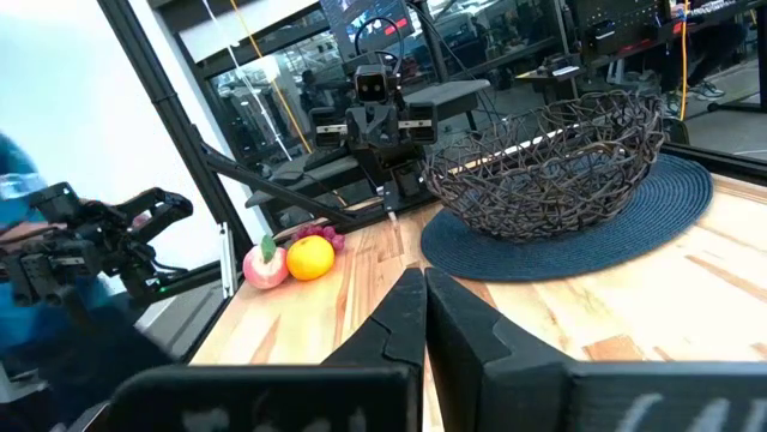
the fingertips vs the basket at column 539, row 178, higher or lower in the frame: Lower.
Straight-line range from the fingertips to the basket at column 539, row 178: 0.325 metres.
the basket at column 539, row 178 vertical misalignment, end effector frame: 0.048 metres down.
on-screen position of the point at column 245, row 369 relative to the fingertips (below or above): Below.
